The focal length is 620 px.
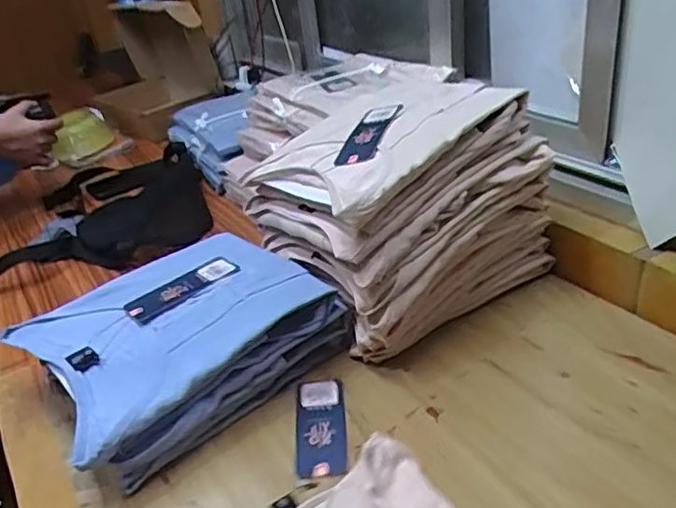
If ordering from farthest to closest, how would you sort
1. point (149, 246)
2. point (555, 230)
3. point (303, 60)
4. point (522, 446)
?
point (303, 60), point (149, 246), point (555, 230), point (522, 446)

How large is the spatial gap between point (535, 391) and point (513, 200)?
0.651 feet

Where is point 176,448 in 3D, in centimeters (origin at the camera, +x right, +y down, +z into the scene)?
(-14.3, 17.2, 54.7)

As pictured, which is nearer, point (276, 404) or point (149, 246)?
point (276, 404)

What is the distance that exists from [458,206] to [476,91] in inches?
5.85

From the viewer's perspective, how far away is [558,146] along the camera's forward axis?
2.451 ft

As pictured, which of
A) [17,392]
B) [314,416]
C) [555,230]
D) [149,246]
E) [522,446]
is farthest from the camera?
[149,246]

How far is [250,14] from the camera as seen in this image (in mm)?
1565

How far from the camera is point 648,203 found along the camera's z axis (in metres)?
0.66

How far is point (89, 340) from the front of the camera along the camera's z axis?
0.60 m

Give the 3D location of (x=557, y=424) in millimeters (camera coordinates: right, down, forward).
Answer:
(196, 152, 553)

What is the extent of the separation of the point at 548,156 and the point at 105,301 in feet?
1.61

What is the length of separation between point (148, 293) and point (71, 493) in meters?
0.20

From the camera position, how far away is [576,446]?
1.732 ft

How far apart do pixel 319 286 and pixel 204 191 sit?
21.30 inches

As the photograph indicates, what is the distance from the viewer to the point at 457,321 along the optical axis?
69.0cm

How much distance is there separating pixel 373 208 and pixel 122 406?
27.8 centimetres

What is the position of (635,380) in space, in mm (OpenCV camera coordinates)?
(279, 119, 582)

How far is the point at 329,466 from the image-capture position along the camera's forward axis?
1.746ft

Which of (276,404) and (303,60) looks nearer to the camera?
(276,404)

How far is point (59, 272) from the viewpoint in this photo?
904mm

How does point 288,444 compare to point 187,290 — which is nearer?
point 288,444

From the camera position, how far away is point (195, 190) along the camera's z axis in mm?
1147
